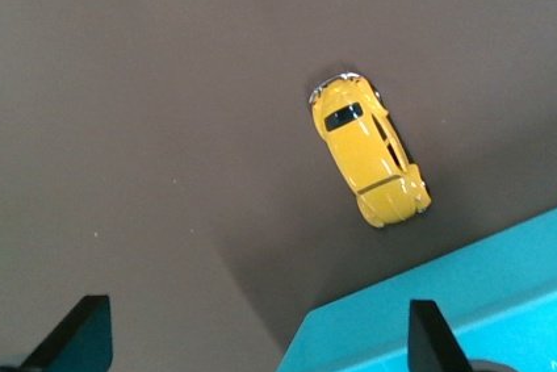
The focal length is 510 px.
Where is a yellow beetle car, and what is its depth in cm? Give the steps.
Pixel: (351, 118)
Edge pixels: (331, 79), (405, 218)
Apparent size = sqrt((405 - 331)^2 + (218 - 79)^2) = 157 px
Real size ≈ 10.7 cm
Distance = focal length * real size / apparent size = 510 * 10.7 / 157 = 34.8 cm
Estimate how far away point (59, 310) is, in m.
0.462
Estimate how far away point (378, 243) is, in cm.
37.6
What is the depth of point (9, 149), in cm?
42.8
